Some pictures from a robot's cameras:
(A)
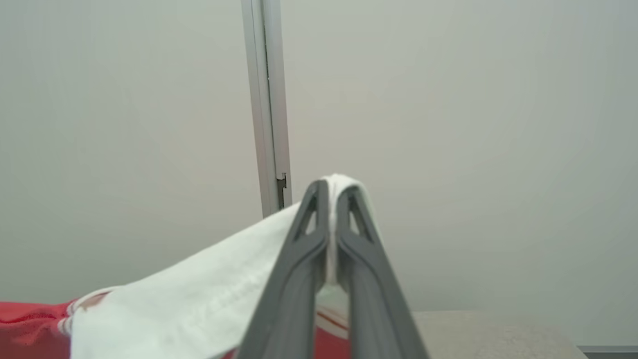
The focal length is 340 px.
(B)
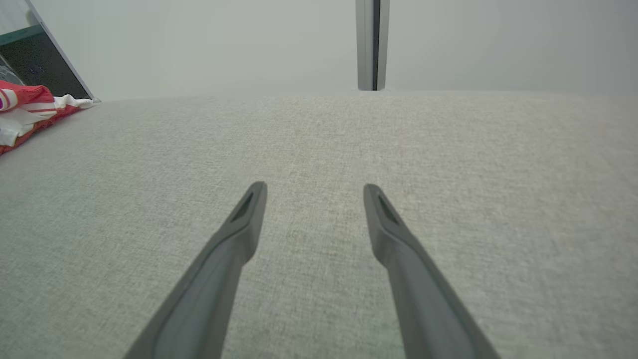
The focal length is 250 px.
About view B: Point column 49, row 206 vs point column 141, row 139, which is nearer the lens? point column 49, row 206
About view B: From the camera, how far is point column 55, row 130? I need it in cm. 34.9
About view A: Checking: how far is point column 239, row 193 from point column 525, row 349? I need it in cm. 57.2
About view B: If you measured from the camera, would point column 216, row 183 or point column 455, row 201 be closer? point column 455, row 201
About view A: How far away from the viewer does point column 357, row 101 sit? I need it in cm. 66.0
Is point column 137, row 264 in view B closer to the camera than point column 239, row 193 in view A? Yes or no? Yes.
